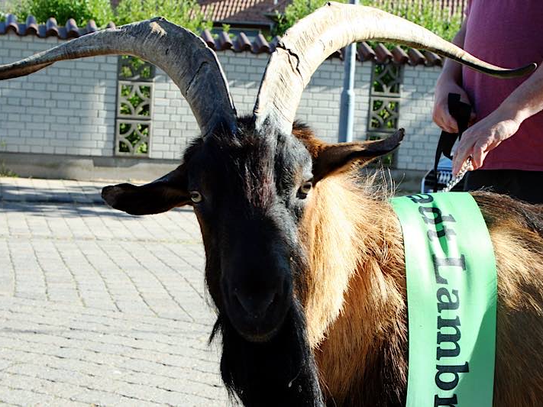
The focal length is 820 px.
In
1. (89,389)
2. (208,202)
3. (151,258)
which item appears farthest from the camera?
(151,258)

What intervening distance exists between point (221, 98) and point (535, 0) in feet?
4.70

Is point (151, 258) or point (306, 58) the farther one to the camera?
point (151, 258)

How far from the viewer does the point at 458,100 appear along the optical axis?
362cm

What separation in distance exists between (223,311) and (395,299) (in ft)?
2.19

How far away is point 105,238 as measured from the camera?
10.6 metres

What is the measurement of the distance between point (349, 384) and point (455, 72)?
1.72m

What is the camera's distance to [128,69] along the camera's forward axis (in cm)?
1648

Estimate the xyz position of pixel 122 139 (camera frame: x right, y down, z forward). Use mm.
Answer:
(-2970, -1279, 16383)

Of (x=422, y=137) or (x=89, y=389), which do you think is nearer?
(x=89, y=389)

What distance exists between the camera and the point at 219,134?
279cm

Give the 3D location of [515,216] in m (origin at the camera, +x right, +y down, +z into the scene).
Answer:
(0.96, 0.05, 3.22)

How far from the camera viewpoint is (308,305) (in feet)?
9.29

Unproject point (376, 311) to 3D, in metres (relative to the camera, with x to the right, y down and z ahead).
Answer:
(0.38, 0.39, 2.95)

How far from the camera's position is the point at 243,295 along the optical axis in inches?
99.2

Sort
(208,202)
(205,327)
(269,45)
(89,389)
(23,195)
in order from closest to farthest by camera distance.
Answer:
(208,202) → (89,389) → (205,327) → (23,195) → (269,45)

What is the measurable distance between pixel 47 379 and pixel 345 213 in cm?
288

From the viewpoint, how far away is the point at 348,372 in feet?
9.54

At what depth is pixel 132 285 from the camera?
793 centimetres

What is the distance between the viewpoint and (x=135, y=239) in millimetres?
10718

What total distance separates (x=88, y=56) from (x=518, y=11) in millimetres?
1777

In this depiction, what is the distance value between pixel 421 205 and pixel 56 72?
1410cm

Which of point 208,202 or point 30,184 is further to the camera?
point 30,184
